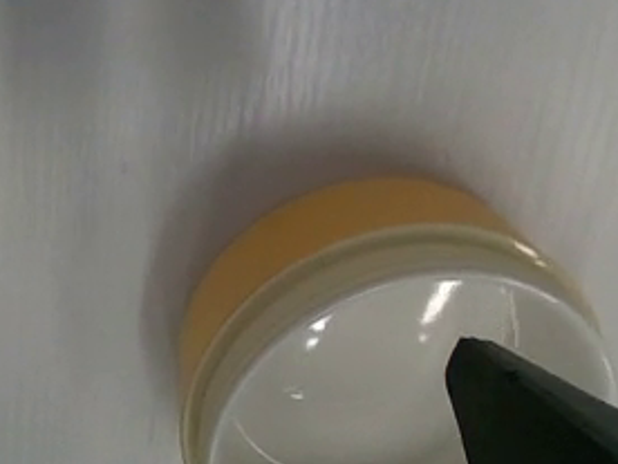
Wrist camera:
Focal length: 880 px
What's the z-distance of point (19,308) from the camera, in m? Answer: Its depth is about 0.246 m.
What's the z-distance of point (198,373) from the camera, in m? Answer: Its depth is about 0.223 m.
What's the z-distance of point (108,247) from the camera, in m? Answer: Its depth is about 0.243 m.
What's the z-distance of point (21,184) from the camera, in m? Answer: Its depth is about 0.230 m.
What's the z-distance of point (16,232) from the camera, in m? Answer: Its depth is about 0.235 m.
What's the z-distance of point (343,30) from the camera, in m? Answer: Its depth is about 0.231 m.
